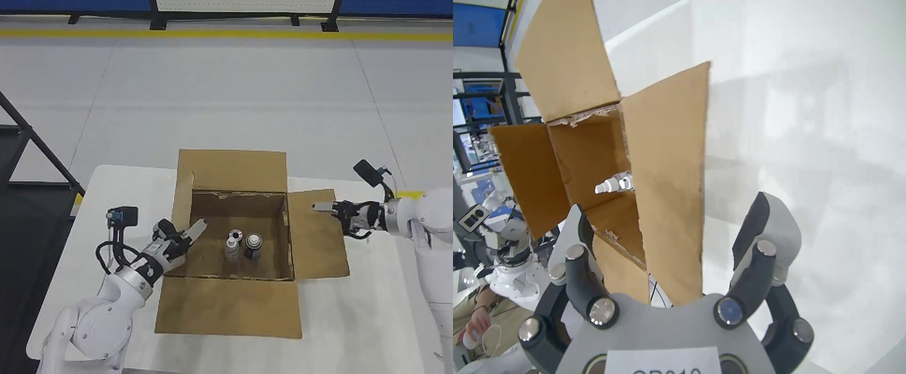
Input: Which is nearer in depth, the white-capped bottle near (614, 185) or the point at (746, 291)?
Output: Of the white-capped bottle near (614, 185) and the point at (746, 291), the shallower in depth is the point at (746, 291).
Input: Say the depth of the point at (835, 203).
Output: The point at (835, 203) is at a depth of 0.20 m.
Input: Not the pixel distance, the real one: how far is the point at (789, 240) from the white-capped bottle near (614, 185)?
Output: The actual distance between the point at (789, 240) and the white-capped bottle near (614, 185) is close to 0.29 m.
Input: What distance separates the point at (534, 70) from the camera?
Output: The z-distance from the camera to the point at (534, 70) is 0.27 m.
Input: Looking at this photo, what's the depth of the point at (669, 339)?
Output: By my estimate, the point at (669, 339) is 0.05 m from the camera.
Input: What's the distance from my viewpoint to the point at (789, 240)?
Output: From where the picture was taken, the point at (789, 240) is about 0.07 m away.
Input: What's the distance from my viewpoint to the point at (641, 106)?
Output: The point at (641, 106) is at a depth of 0.15 m.
